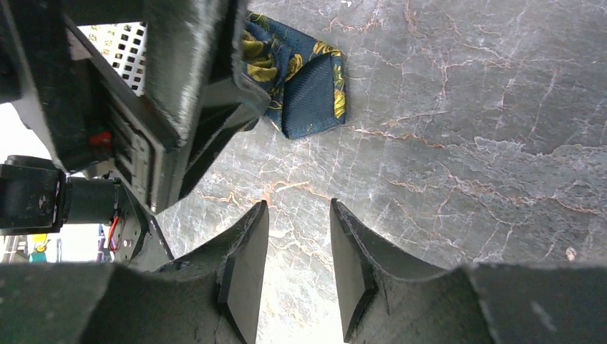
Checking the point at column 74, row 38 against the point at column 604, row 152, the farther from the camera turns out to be the point at column 604, row 152.
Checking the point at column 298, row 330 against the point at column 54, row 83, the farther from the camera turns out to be the point at column 298, row 330.
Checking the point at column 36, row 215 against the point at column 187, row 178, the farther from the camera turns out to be the point at column 36, row 215.
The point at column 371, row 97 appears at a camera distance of 18.9cm.
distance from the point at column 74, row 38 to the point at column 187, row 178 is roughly 6.3cm
